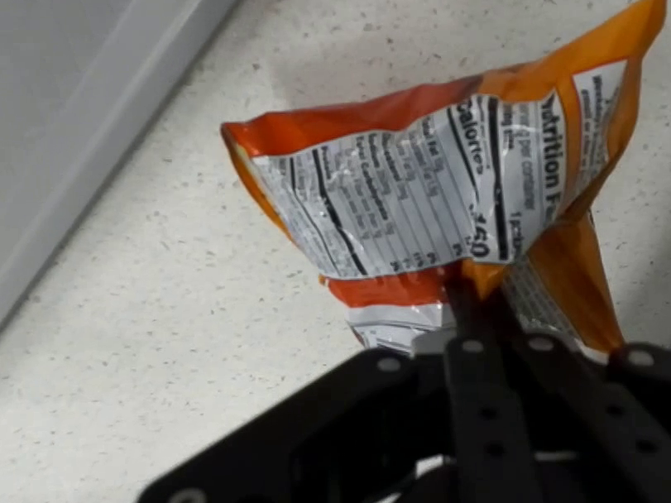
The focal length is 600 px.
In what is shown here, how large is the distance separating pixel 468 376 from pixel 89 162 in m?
0.149

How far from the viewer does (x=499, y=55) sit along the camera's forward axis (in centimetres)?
21.6

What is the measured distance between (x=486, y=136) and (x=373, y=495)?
0.254 feet

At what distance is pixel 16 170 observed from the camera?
0.215m

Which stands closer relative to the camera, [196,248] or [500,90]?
[500,90]

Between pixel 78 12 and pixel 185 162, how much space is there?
0.061 metres

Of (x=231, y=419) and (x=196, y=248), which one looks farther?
(x=231, y=419)

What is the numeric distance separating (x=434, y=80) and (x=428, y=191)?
93 mm

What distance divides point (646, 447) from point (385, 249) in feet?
0.260

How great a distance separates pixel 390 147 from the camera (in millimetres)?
140

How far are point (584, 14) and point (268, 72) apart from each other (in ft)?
0.371

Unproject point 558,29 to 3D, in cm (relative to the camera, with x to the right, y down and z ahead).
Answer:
(8.0, -7.9, 21.2)

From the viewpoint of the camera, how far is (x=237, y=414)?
0.342 m

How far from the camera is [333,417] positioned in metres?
0.102

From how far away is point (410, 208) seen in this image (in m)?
0.144

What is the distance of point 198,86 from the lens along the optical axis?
20.8 centimetres

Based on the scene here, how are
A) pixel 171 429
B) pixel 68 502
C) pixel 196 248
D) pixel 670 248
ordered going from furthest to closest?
pixel 68 502 → pixel 171 429 → pixel 670 248 → pixel 196 248

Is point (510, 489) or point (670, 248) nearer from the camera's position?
point (510, 489)

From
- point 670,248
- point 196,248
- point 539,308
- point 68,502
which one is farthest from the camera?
point 68,502

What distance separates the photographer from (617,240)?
29.3 cm

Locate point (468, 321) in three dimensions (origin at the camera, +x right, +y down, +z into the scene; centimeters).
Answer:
(2.9, 1.5, 13.0)

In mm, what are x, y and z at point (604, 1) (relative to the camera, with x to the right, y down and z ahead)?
(94, -88, 208)

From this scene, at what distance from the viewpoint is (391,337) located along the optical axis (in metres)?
0.166
